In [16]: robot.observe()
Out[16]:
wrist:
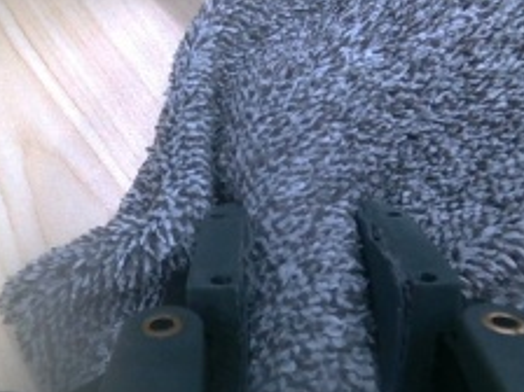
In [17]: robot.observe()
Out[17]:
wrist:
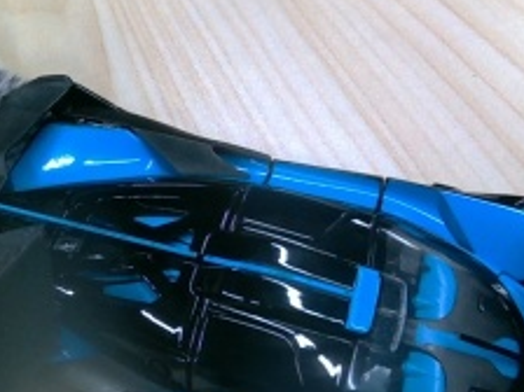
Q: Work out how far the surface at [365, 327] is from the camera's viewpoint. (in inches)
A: 3.3 inches
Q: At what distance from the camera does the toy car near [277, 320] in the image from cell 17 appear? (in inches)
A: 3.3 inches
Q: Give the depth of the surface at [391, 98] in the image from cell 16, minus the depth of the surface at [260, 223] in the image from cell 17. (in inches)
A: 1.0 inches
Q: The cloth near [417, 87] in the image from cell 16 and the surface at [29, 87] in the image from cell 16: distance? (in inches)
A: 4.4 inches
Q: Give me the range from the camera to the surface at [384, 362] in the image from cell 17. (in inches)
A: 3.3 inches
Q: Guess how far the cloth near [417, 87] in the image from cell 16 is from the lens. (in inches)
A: 4.8 inches
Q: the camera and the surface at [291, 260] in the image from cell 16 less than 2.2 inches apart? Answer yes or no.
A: no
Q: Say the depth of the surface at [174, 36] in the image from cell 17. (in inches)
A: 6.6 inches
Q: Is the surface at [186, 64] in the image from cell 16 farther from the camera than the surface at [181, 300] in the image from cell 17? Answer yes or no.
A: yes
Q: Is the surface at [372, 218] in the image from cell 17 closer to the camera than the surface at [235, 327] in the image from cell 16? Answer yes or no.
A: no
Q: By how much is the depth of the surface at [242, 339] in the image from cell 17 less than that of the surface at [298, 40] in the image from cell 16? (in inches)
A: 1.8 inches
